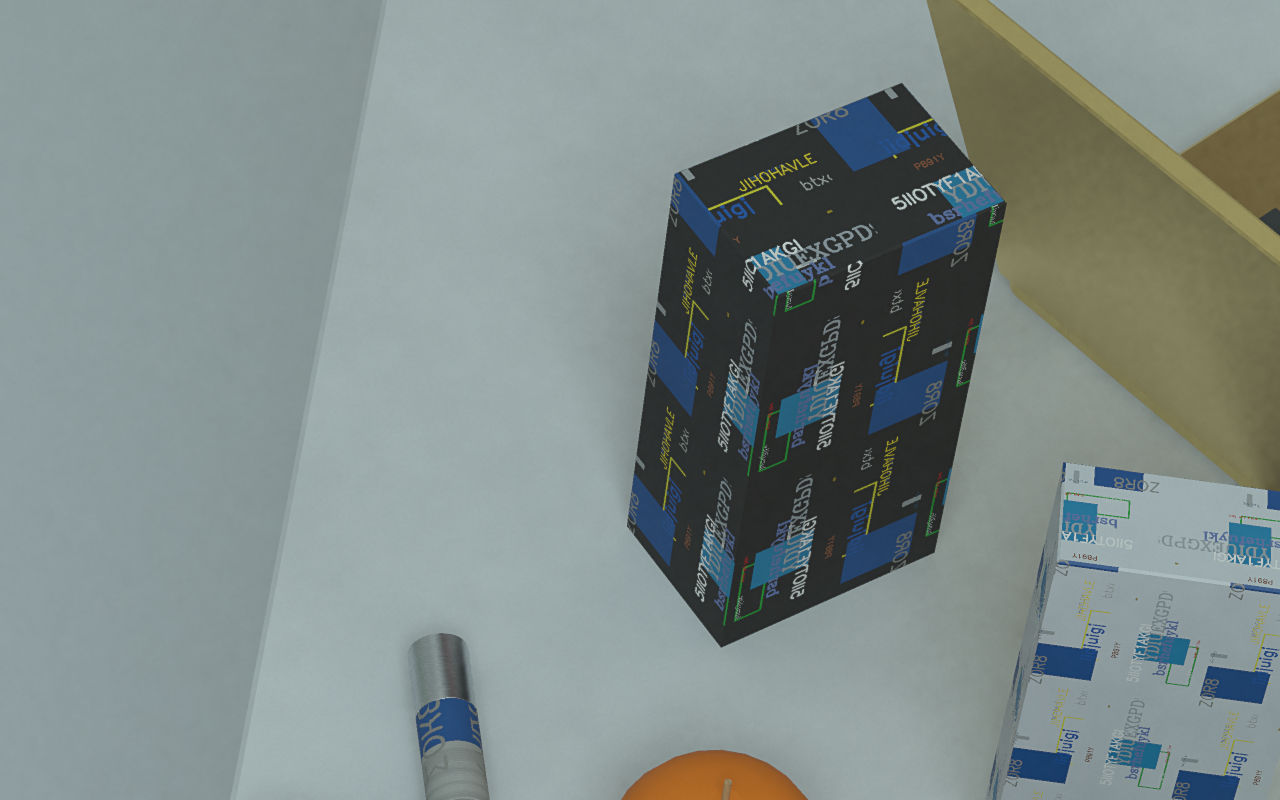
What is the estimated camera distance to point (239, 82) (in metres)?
2.796

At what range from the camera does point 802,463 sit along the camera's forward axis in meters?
1.735

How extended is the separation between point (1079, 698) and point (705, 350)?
177 millimetres

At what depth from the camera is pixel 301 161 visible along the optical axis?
2.762 metres

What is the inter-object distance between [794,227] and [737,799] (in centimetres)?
18.5

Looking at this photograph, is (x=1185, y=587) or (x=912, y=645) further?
(x=912, y=645)

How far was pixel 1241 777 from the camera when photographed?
166.5 centimetres

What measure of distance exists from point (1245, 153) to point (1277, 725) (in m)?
0.369

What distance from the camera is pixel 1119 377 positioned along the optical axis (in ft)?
6.181

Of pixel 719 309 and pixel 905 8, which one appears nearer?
pixel 719 309

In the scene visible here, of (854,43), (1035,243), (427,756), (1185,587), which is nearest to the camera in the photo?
(1185,587)

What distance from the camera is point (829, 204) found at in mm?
1682

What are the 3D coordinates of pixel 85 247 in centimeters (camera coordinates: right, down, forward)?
(-29.0, -8.0, 270.9)

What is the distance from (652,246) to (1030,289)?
140 millimetres

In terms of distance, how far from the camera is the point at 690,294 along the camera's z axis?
170.9cm

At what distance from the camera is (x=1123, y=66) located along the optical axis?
1996 mm

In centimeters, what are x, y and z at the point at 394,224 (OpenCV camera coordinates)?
(-9.0, -6.5, 190.8)
